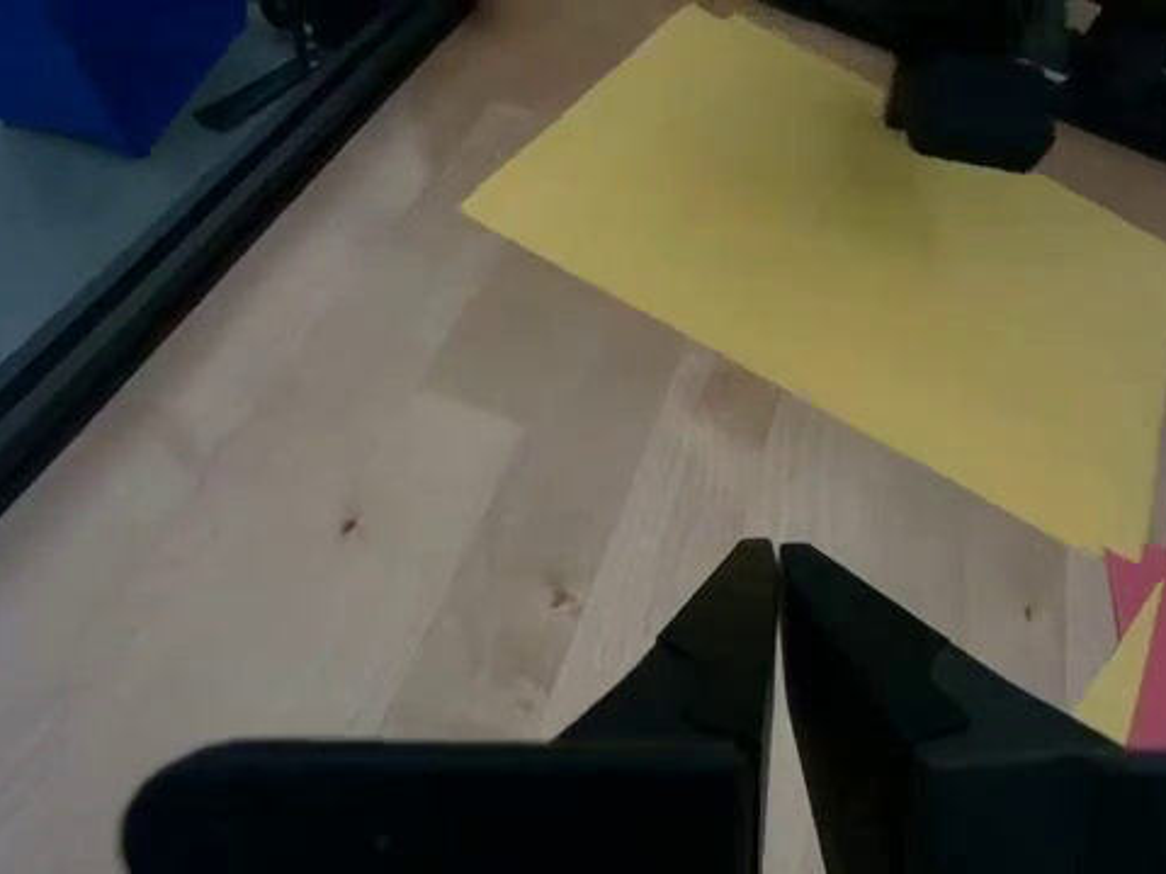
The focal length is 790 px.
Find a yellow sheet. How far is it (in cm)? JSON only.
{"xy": [919, 287], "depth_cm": 38.0}
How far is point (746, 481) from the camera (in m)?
0.299
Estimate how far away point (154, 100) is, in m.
1.220
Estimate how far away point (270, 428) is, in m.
0.265
